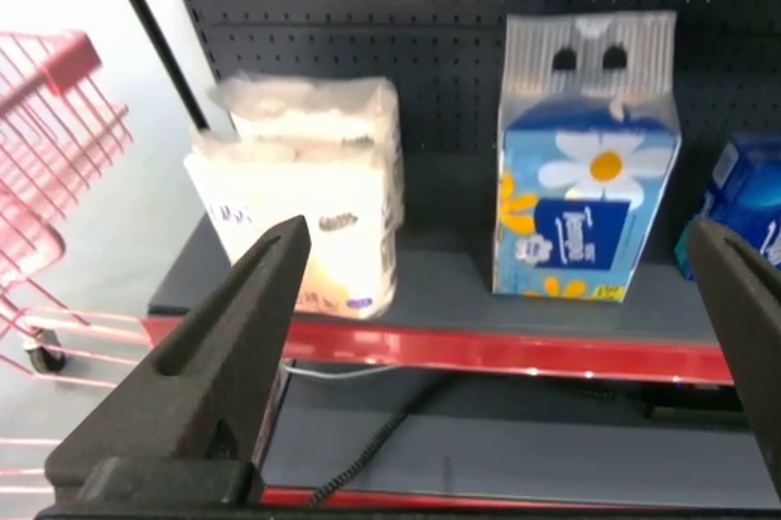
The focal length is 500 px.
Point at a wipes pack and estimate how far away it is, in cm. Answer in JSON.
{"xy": [589, 138], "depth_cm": 37.2}
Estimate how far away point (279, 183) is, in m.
0.402
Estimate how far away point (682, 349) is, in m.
0.477
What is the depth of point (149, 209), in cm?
135.4
